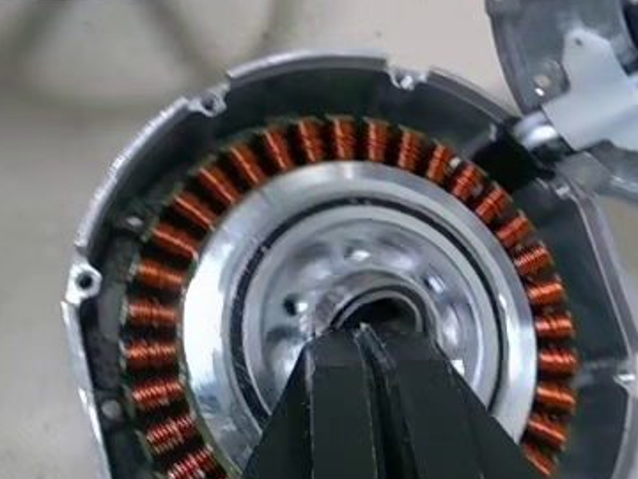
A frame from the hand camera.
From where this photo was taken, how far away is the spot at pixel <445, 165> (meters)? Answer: 0.123 m
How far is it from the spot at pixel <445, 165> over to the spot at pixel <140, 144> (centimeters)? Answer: 5.3 cm
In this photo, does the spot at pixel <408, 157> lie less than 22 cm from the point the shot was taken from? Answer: yes
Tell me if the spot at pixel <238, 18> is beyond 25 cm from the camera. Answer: no
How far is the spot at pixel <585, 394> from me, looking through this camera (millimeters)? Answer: 118 mm
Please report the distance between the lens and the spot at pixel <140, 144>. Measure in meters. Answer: 0.098 m
